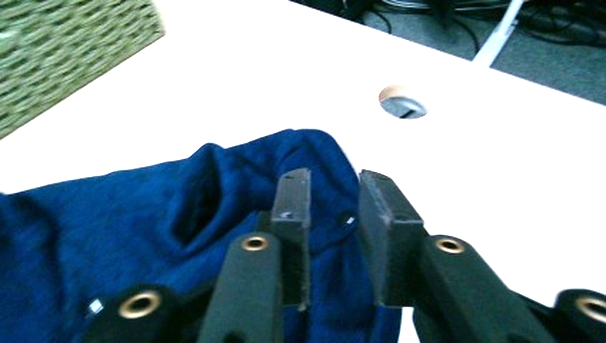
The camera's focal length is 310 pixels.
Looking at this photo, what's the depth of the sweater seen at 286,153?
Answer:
~10.0 inches
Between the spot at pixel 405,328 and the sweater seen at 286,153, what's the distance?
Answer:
~5.8 inches
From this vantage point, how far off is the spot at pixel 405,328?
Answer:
~7.3 inches
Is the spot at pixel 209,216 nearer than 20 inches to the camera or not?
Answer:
yes
